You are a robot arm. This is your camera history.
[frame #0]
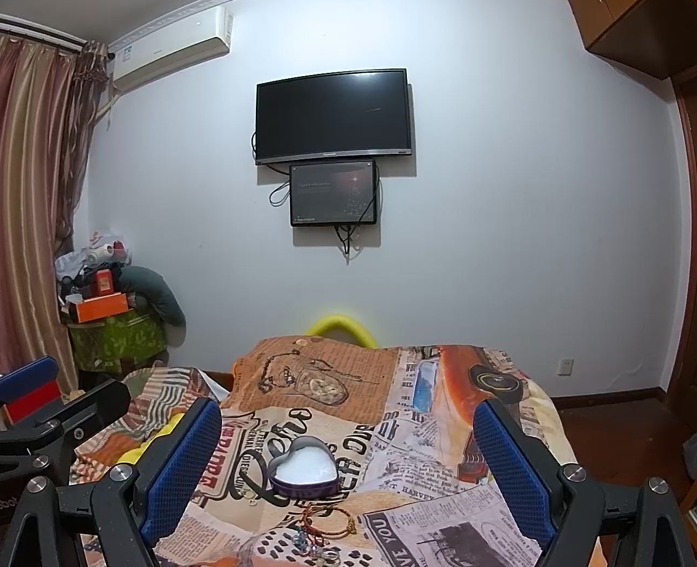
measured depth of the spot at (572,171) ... 135 centimeters
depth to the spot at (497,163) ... 142 centimeters
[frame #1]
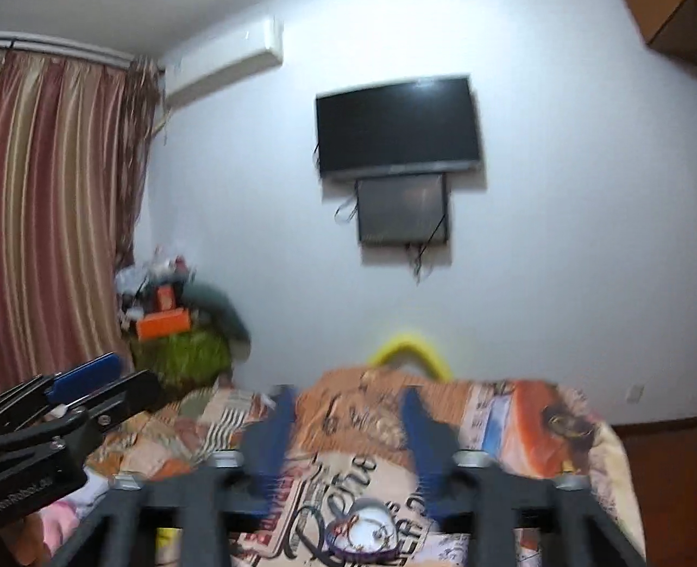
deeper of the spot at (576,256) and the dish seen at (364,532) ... The spot at (576,256)
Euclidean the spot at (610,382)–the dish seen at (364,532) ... 154 centimeters
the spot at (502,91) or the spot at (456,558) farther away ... The spot at (502,91)
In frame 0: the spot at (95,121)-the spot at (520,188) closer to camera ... The spot at (520,188)
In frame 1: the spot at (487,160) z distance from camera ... 132 centimeters
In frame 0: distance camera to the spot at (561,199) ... 139 centimeters
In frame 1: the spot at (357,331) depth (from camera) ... 164 centimeters
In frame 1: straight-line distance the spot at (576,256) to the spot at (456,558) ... 136 centimeters
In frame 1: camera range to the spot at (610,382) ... 122 centimeters
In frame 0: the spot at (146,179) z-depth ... 169 centimeters
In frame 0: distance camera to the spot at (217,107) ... 157 centimeters
